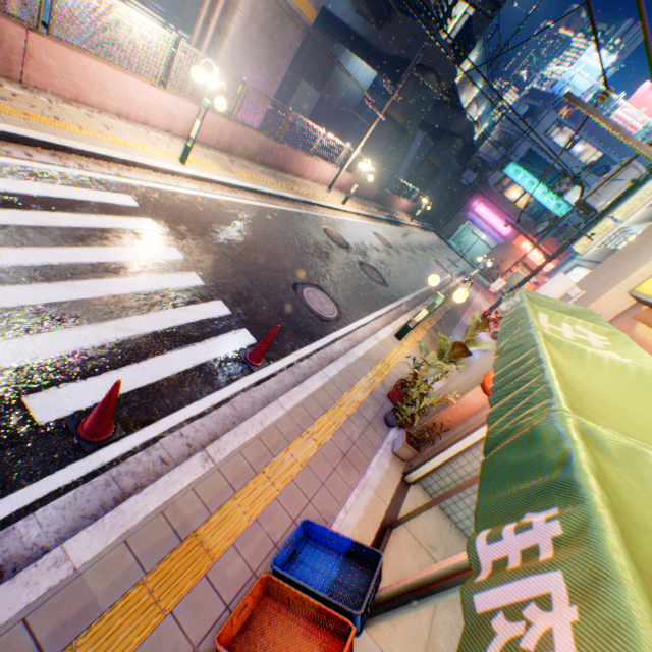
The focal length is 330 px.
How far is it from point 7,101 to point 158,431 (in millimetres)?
6957

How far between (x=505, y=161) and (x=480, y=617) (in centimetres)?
4174

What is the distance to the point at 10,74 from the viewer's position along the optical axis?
20.8ft

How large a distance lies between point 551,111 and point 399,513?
40.9m

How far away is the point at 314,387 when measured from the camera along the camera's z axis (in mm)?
5555

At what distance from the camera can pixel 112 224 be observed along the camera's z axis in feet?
18.6

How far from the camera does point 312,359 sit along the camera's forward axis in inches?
253

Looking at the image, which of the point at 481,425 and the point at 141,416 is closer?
the point at 141,416

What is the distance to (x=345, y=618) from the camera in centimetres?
264

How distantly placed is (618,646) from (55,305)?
17.2ft

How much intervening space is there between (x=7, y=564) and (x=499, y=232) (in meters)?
41.0

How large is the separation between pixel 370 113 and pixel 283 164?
72.1m

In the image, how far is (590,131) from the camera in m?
30.3

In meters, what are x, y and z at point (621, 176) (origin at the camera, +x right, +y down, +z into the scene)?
(9.87, -4.98, 10.87)

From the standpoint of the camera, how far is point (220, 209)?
8.62 meters

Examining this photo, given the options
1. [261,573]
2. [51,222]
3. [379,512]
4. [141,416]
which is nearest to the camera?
[261,573]

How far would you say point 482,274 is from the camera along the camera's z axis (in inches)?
1396

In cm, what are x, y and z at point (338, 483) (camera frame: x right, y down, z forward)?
(17, 216, 447)

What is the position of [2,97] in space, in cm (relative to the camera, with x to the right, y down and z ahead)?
(-590, -417, 595)

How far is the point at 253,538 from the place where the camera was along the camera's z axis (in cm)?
334

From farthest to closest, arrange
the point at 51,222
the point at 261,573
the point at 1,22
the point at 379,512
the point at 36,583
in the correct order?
the point at 1,22 > the point at 51,222 > the point at 379,512 > the point at 261,573 > the point at 36,583

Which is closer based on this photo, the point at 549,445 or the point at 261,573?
the point at 549,445

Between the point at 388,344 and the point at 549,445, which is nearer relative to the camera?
the point at 549,445
